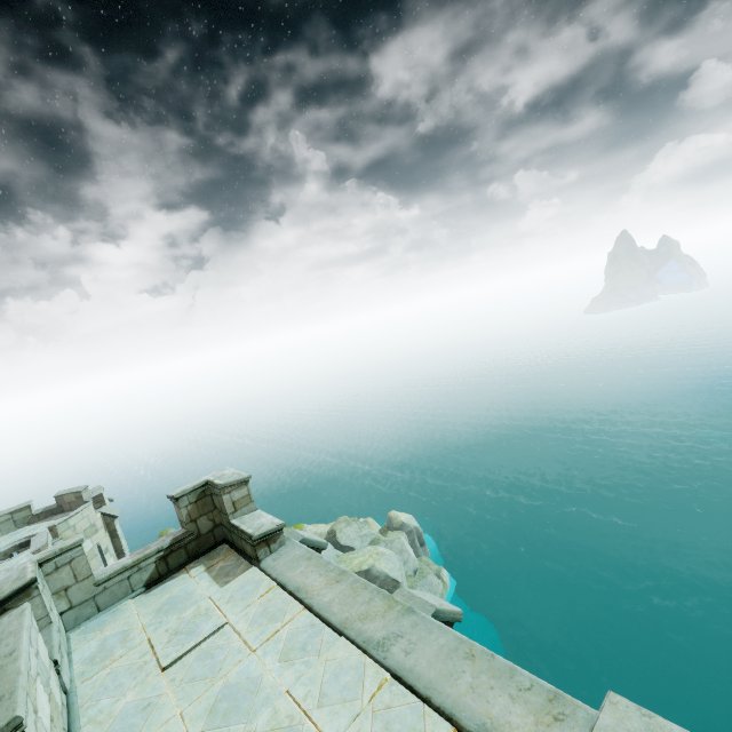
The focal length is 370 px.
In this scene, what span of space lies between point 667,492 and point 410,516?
37791 millimetres

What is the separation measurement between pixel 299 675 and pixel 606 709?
3.19m

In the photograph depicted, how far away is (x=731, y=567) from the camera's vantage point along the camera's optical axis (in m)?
40.8

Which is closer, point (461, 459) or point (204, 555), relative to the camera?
point (204, 555)

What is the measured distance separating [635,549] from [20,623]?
57.1 meters

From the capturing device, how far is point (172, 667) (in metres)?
4.87

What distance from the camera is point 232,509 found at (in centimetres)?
737

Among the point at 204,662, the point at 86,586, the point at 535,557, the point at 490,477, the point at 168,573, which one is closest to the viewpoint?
the point at 204,662

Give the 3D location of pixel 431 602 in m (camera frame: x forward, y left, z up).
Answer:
(4.88, -0.88, -3.15)

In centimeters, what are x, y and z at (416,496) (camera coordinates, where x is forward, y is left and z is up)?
(6166, -857, -2206)

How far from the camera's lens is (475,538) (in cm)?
4647

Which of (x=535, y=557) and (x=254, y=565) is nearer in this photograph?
(x=254, y=565)

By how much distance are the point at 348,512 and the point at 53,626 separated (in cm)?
5911

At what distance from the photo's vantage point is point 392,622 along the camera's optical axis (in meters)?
4.62

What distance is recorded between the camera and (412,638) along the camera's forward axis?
14.2 ft

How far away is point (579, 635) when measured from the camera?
36156mm

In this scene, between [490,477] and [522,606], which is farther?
[490,477]

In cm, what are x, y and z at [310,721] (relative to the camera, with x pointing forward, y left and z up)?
(375, 57, -364)

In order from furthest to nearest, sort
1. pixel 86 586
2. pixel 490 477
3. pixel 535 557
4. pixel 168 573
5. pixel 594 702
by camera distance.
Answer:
pixel 490 477 → pixel 535 557 → pixel 594 702 → pixel 168 573 → pixel 86 586

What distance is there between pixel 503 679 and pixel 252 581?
419 cm

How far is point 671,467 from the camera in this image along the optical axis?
52.3 meters

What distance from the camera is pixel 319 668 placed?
14.1 feet

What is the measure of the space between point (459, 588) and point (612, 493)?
26226mm
